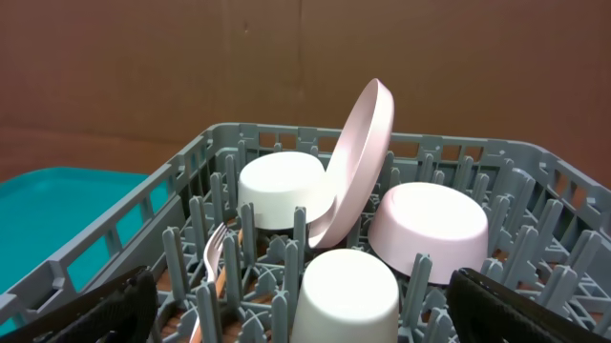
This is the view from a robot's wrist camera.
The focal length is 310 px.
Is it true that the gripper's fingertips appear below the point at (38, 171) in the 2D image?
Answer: yes
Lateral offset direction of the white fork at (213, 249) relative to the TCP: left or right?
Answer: left
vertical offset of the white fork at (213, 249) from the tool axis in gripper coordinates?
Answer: 122 millimetres down
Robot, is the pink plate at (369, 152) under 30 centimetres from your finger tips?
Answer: yes
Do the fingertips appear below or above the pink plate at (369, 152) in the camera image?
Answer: below
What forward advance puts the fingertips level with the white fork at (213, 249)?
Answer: 167 millimetres
